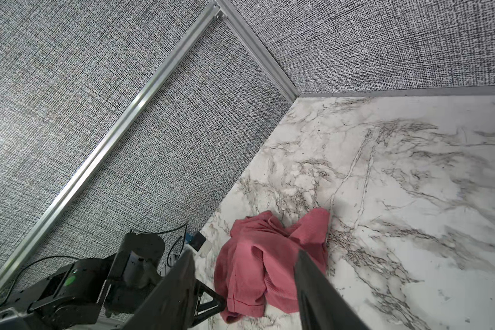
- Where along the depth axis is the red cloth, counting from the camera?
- 13.0 inches.
